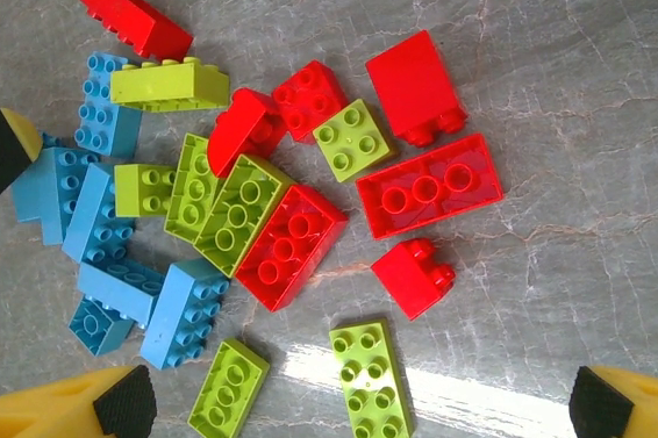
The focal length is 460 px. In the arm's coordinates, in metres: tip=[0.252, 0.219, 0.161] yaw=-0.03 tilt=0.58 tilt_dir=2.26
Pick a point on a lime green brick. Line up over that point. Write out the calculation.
Lime green brick: at (371, 382)
Going straight down, the gripper lands at: (477, 278)
Offset right in the image: about -0.053 m
Offset up in the image: about -0.058 m
Image right, in the arm's axes = (cos(yaw), sin(yaw)) = (cos(-0.03), sin(-0.03)) = (1.000, -0.030)
Image up, in the arm's axes = (-sin(yaw), cos(yaw)) = (0.030, 1.000)
Move = offset right * image right + offset up * image up = -0.053 * (1.000, -0.030) + (-0.058) * (0.030, 1.000) = (-0.055, -0.056) m
Goal = tip + move = (0.252, 0.219) + (-0.055, -0.056) = (0.197, 0.163) m
Distance to move = sqrt((-0.055)^2 + (-0.056)^2) = 0.078 m
Lined up before the move (within 0.02 m)? 0.078 >= 0.02, so no
